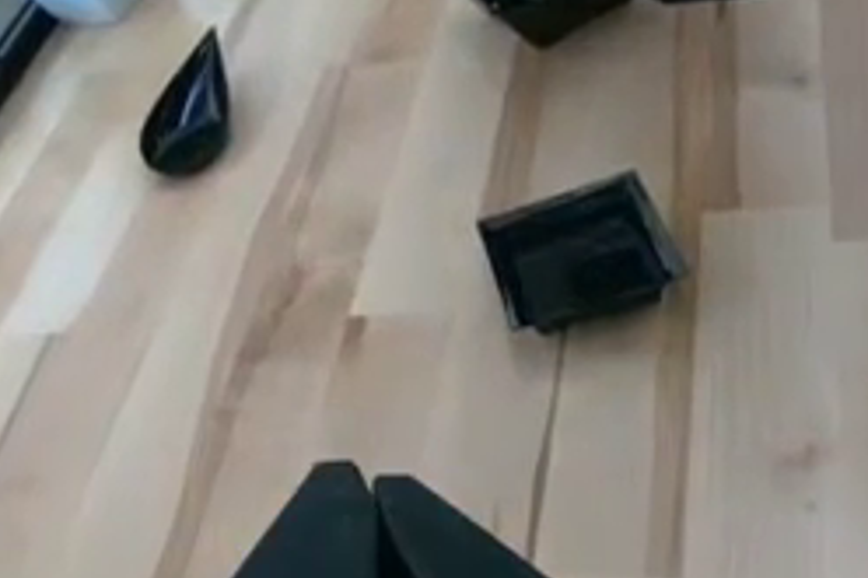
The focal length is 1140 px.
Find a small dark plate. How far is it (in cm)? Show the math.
Pixel: (586, 257)
Edge pixels: (499, 282), (666, 229)
Span in the image = sqrt((666 - 499)**2 + (282 - 229)**2) = 175 px
Real span ~ 6.1 cm
Depth = focal length * real span / span in the image = 1140 * 6.1 / 175 = 39.7 cm
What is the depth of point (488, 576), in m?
0.081
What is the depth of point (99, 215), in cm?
56.5
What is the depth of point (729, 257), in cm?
40.0
